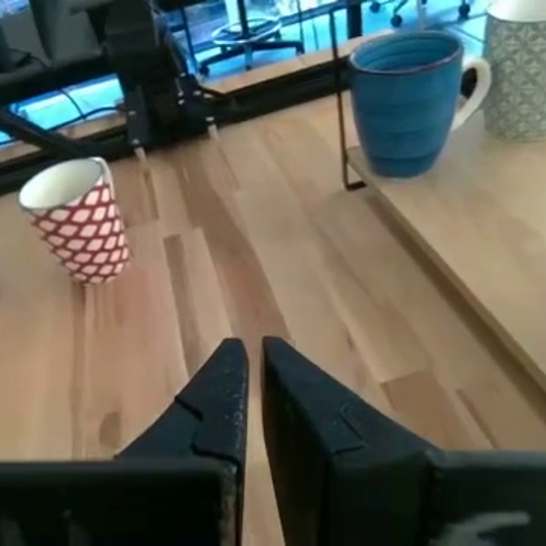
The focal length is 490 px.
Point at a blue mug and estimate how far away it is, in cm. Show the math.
Location: (392, 100)
Edge pixels: (417, 33), (427, 170)
Size in the image = sqrt((427 - 417)^2 + (170 - 33)^2) = 137 px
Actual size ≈ 11.6 cm
Distance from the camera = focal length * actual size / size in the image = 490 * 11.6 / 137 = 41.5 cm
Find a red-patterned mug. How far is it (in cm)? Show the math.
Location: (88, 247)
Edge pixels: (54, 166), (110, 277)
Size in the image = sqrt((110 - 54)^2 + (277 - 166)^2) = 124 px
Actual size ≈ 12.3 cm
Distance from the camera = focal length * actual size / size in the image = 490 * 12.3 / 124 = 48.6 cm
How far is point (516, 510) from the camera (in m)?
0.036
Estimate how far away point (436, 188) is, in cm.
41.8
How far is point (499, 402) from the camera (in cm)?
31.5
